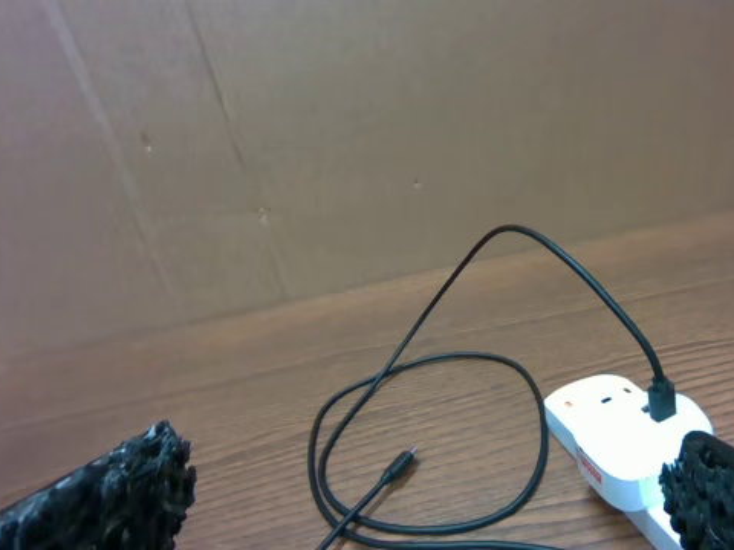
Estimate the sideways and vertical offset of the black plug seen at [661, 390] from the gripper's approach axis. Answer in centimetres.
Right: 11.4 centimetres; down: 8.9 centimetres
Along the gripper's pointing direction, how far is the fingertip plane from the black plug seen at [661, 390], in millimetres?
135 millimetres
